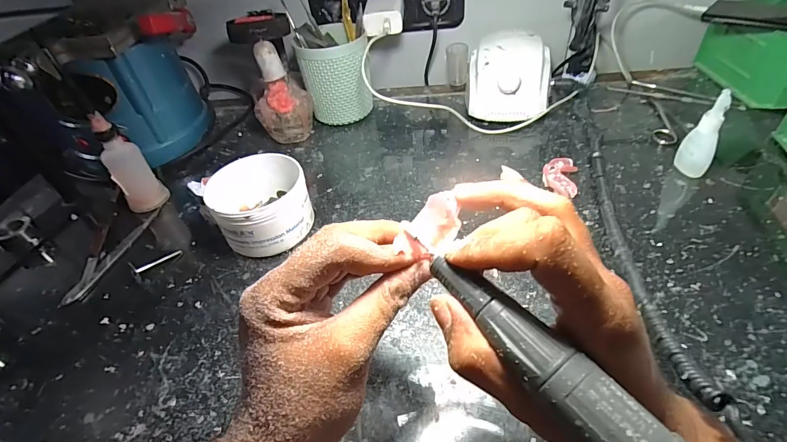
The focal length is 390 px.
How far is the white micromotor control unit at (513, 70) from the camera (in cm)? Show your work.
Edges: (509, 29), (509, 122)
True size ≈ 12.3 cm
Size in pixels = 122 - 29 = 93 px
Distance = focal length * true size / size in pixels = 390 * 12.3 / 93 = 51.6 cm
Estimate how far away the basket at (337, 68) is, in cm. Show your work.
Edges: (332, 24), (332, 125)
True size ≈ 14.0 cm
Size in pixels = 125 - 24 = 101 px
Distance = focal length * true size / size in pixels = 390 * 14.0 / 101 = 54.1 cm
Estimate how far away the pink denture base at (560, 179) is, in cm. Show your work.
Edges: (568, 157), (568, 198)
True size ≈ 4.3 cm
Size in pixels = 198 - 157 = 41 px
Distance = focal length * true size / size in pixels = 390 * 4.3 / 41 = 40.9 cm
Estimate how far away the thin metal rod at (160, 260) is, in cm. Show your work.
Edges: (133, 271), (182, 252)
True size ≈ 5.1 cm
Size in pixels = sqrt((182 - 133)^2 + (271 - 252)^2) = 53 px
Distance = focal length * true size / size in pixels = 390 * 5.1 / 53 = 37.5 cm
